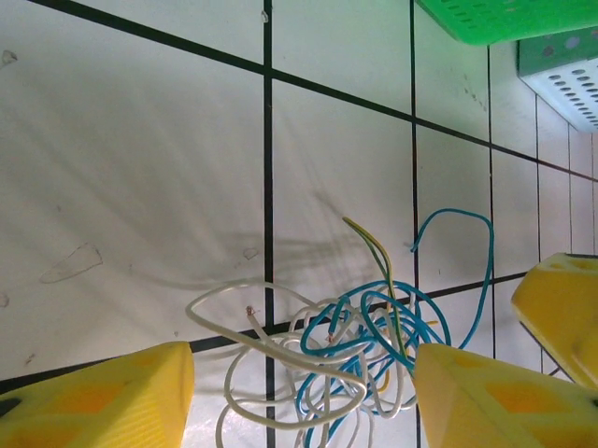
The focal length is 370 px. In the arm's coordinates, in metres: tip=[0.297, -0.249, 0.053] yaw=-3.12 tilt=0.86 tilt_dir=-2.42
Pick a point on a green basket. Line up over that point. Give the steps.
Green basket: pixel (478, 22)
Going straight down, the gripper lands at: (229, 335)
Offset right in the picture ~ 0.144 m
Offset up in the picture ~ 0.155 m
Picture right, in the arm's axes = (cos(yaw), sin(yaw)) = (cos(-3.12), sin(-3.12)) = (-1.000, -0.022)
Picture up, in the arm's axes = (-sin(yaw), cos(yaw)) = (0.022, -1.000)
Move = offset right * picture right + offset up * picture up = 0.144 * (-1.000, -0.022) + 0.155 * (0.022, -1.000) = (-0.141, -0.158) m
New position = tip + move = (0.297, -0.249) + (-0.141, -0.158) = (0.156, -0.407) m
Distance to move = sqrt((-0.141)**2 + (-0.158)**2) = 0.212 m
Lined up before moving (within 0.02 m)? 0.212 >= 0.02, so no
